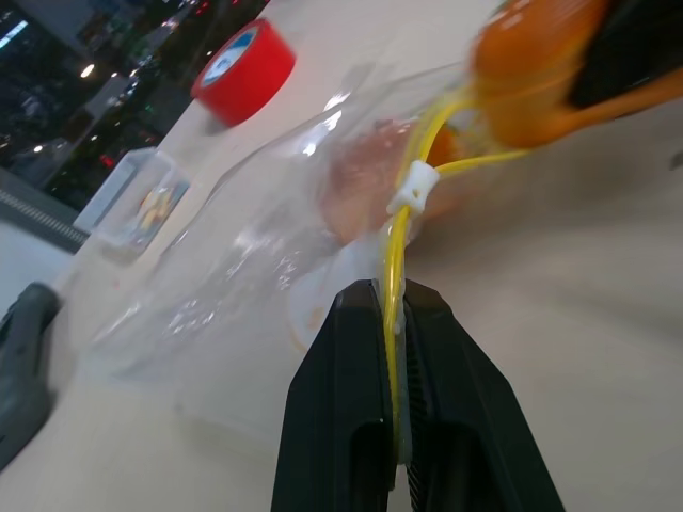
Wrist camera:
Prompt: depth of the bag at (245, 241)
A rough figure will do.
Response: 0.26 m.

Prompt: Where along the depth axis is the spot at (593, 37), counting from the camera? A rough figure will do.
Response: 0.10 m.

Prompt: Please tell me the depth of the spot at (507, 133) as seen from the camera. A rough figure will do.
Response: 0.12 m.

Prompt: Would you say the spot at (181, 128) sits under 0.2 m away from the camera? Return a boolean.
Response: False

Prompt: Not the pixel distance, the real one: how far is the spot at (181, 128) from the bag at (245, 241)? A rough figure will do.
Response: 0.36 m.

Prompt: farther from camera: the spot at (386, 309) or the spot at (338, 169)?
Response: The spot at (338, 169).

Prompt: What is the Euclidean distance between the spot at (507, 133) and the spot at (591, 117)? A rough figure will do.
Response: 0.02 m.

